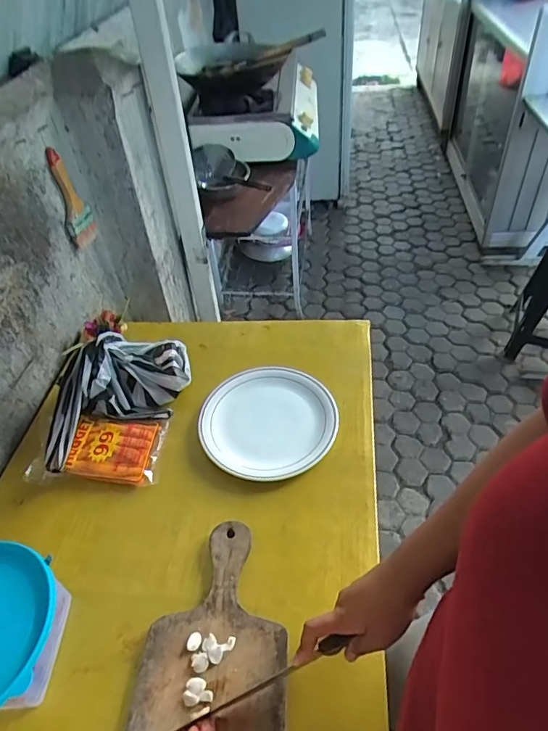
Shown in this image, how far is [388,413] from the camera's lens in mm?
1707

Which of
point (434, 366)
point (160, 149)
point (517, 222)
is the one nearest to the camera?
point (160, 149)

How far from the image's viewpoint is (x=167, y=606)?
0.599 metres

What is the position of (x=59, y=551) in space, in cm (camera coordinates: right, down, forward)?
(-30.2, 26.2, 66.2)

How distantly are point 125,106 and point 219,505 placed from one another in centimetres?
79.3

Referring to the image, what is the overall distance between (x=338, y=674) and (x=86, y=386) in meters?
0.536

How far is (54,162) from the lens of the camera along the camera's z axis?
0.878 metres

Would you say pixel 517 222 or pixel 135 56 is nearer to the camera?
pixel 135 56

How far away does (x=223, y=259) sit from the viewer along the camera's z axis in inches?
86.95

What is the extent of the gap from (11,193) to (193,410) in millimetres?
472

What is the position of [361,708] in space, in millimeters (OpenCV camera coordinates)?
(93, 366, 501)

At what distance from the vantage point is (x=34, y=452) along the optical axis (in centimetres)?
78.2

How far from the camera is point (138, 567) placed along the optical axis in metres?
0.641

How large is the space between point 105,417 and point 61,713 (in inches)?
15.83

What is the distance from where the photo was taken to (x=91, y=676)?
0.547m

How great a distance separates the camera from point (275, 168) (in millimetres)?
1480

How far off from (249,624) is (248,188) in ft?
3.674

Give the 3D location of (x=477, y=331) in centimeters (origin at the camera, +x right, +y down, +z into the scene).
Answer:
(86.4, -14.6, 199.6)

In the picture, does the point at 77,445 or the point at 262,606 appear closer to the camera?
the point at 262,606

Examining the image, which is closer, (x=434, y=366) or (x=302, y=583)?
(x=302, y=583)

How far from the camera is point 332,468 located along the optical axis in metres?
0.709

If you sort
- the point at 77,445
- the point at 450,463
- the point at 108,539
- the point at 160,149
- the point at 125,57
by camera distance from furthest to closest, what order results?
the point at 450,463, the point at 160,149, the point at 125,57, the point at 77,445, the point at 108,539

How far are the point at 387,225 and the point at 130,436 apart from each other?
2.223m
